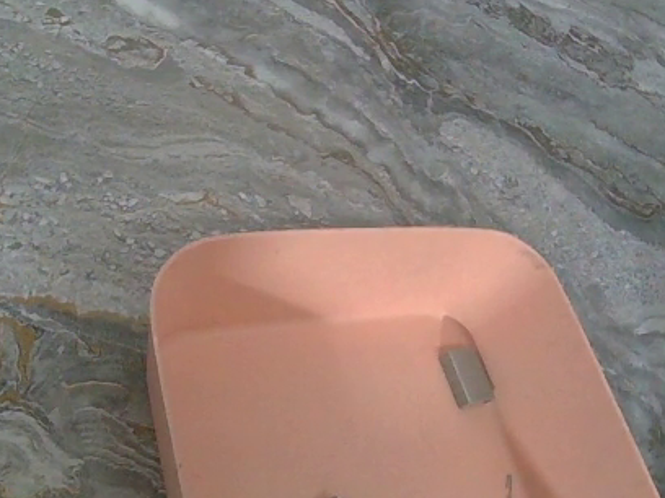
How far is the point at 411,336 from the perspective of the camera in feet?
0.732

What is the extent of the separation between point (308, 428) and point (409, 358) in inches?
1.88

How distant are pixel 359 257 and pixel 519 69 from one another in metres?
0.207

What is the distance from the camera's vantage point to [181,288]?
0.541ft

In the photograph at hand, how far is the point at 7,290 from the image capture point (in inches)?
6.89

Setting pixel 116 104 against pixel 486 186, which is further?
pixel 486 186

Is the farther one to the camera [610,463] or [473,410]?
[473,410]

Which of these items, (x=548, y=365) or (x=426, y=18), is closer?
(x=548, y=365)

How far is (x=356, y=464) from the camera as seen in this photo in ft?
0.619

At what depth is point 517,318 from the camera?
0.214m

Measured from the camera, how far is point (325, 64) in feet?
0.929

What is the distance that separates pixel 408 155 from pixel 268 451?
146mm

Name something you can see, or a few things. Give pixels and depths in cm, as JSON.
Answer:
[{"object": "tray", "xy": [277, 319], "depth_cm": 20.0}]

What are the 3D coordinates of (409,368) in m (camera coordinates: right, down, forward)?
(0.026, 0.041, 0.216)

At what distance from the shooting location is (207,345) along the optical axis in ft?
0.617

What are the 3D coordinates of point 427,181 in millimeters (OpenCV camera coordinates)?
(40, -28, 272)

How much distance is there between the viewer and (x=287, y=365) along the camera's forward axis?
0.197 m

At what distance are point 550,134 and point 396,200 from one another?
117 mm
